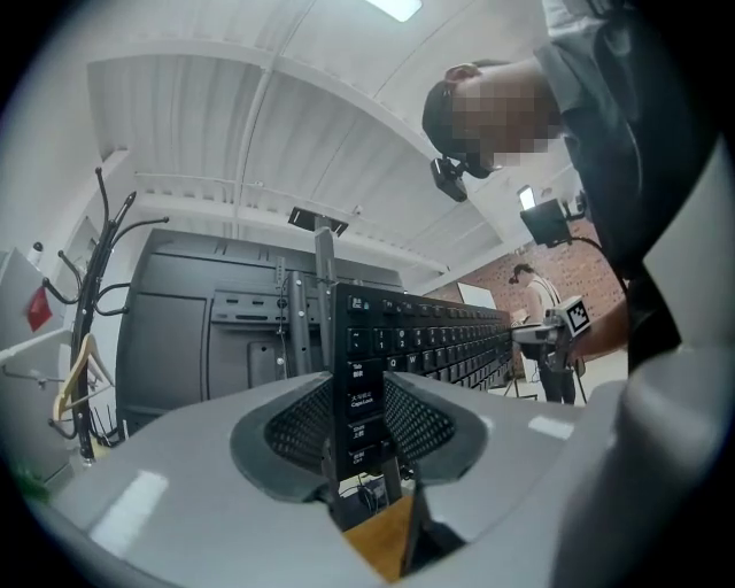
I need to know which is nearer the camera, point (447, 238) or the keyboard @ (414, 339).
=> the keyboard @ (414, 339)
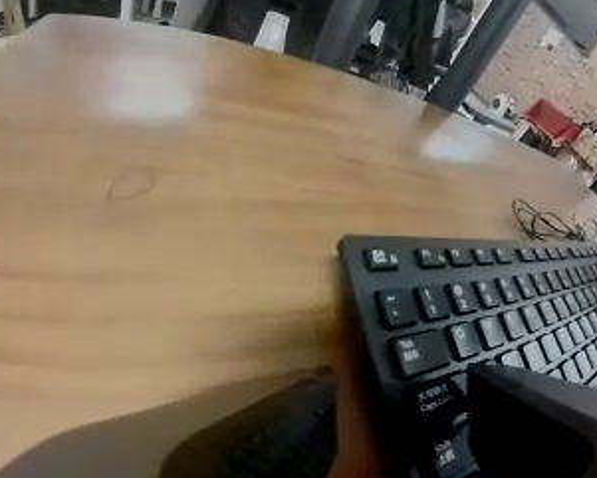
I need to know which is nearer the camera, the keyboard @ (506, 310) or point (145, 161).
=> the keyboard @ (506, 310)
